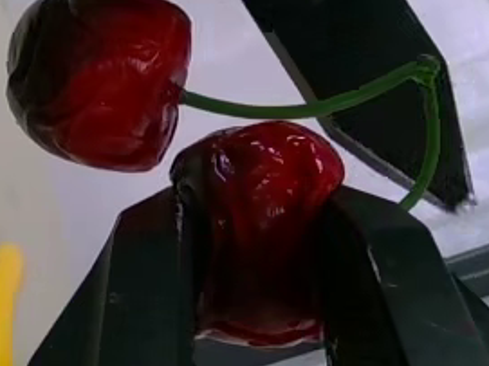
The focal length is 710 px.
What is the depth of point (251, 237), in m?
0.091
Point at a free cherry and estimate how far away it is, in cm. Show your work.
Location: (98, 71)
Edges: (7, 55), (182, 92)
Apparent size = sqrt((182 - 7)^2 + (92 - 55)^2) = 179 px
True size: about 2.8 cm
Distance from the camera = focal length * true size / apparent size = 710 * 2.8 / 179 = 11.1 cm
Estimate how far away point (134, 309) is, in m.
0.068
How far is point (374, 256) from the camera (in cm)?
7.4
